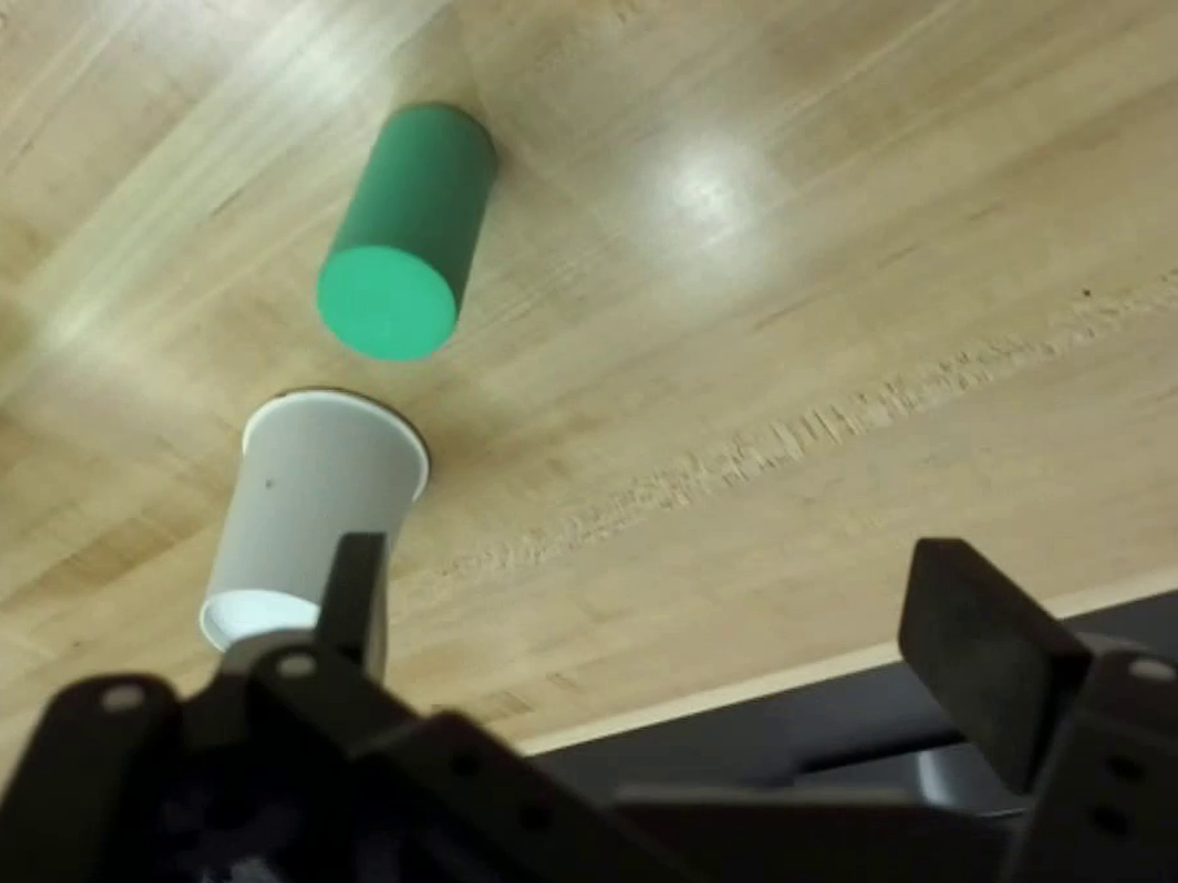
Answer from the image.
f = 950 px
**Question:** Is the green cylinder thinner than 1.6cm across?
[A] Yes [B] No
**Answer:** [B]

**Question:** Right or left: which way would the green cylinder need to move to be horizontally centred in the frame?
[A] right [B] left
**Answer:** [A]

